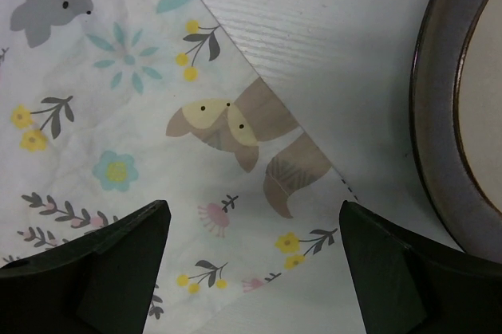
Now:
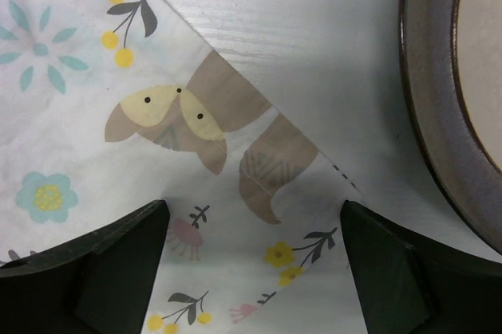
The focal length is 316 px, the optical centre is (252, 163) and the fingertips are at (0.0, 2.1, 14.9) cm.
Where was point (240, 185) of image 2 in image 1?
[264, 183]
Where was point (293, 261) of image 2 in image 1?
[298, 250]
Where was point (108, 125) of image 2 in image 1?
[170, 123]
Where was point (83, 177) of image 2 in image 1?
[145, 159]
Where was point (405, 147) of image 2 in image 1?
[409, 164]
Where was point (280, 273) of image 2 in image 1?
[286, 258]
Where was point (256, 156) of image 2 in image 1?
[281, 163]
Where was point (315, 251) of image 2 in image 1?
[317, 245]
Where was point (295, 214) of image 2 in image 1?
[305, 212]
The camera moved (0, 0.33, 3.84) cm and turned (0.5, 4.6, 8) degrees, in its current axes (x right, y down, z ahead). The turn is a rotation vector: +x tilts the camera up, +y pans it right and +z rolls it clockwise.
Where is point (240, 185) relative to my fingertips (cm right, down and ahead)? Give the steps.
In image 1: (264, 183)
Lens distortion: small
Corrected for the turn = (264, 183) rotated by (-0.5, -4.6, -8) degrees = (242, 186)
Shift in x = 242 − 240 = 2 px, too small to triangulate
Depth ≈ 14.8 cm
Right of the camera = (x − centre x) × depth ÷ focal length = (240 − 252) × 14.8 ÷ 316 = -0.6 cm
Down from the camera = (y − centre y) × depth ÷ focal length = (185 − 163) × 14.8 ÷ 316 = 1.0 cm
Offset = (right, down, depth) − fingertips = (-0.6, 1.0, 14.8) − (0.0, 2.1, 14.9) = (-0.6, -1.1, -0.1) cm
Between the fingers? maybe
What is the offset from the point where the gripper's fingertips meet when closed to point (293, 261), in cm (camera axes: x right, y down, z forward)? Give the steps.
In image 1: (298, 250)
Lens distortion: small, but the parallax is too slight for a reliable depth
Depth ≈ 15.7 cm
Right of the camera = (x − centre x) × depth ÷ focal length = (293 − 252) × 15.7 ÷ 316 = 2.0 cm
Down from the camera = (y − centre y) × depth ÷ focal length = (261 − 163) × 15.7 ÷ 316 = 4.9 cm
Offset = (right, down, depth) − fingertips = (2.0, 4.9, 15.7) − (0.0, 2.1, 14.9) = (2.0, 2.8, 0.8) cm
Between the fingers? no
